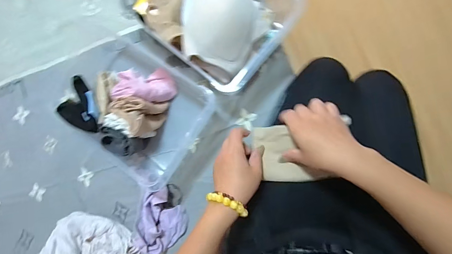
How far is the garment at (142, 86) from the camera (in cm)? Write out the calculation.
Edges: (111, 90), (177, 90)
Real size ≈ 14.8 cm
Size in the image = 177 − 111 = 66 px
Focal length ≈ 270 px
Depth = focal length × real size / size in the image = 270 × 14.8 / 66 = 60.5 cm
